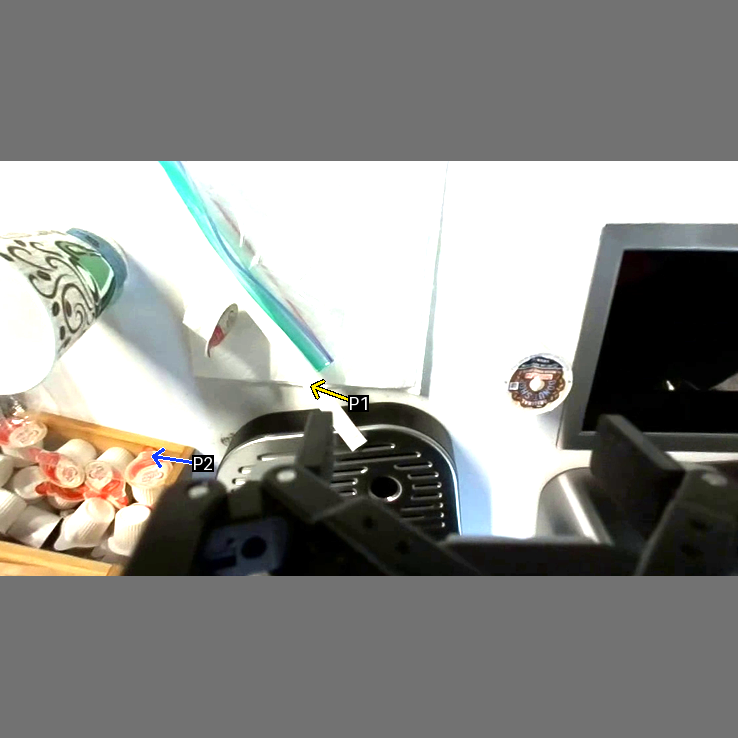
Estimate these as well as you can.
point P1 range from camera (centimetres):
35.5
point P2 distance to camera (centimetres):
41.2
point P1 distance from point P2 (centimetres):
16.5
